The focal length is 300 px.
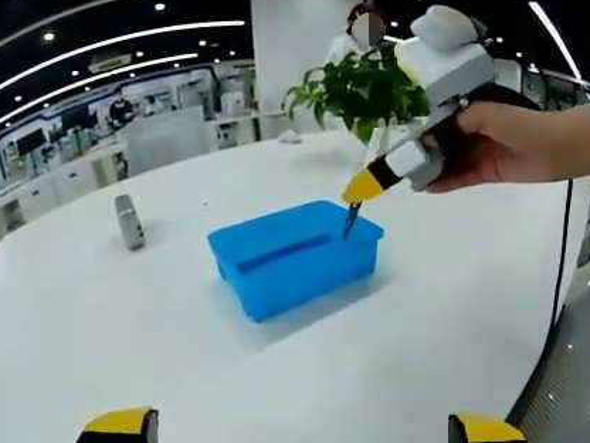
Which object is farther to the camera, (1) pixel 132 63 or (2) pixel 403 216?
(1) pixel 132 63

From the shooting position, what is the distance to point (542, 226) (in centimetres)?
42.1

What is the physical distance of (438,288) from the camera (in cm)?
30.0

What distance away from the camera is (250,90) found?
14.867ft

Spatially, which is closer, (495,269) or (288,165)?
(495,269)

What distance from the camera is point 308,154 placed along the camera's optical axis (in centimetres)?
91.0

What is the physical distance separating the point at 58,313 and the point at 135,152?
4.183 feet

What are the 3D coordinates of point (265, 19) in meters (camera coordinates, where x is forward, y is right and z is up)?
(2.858, -0.345, 2.337)

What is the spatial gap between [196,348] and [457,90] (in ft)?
1.023

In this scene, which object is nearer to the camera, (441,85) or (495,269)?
(441,85)

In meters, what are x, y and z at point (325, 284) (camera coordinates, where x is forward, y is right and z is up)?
(0.306, 0.032, -0.065)

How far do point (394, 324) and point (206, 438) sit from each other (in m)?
0.195

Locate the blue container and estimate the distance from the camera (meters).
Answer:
(290, 288), 0.282 meters

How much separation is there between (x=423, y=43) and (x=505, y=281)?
0.929ft

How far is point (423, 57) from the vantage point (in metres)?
0.194

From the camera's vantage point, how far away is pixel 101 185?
2.222 m

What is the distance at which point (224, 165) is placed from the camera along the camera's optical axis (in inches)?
34.69

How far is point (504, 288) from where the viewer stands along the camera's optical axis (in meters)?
0.285
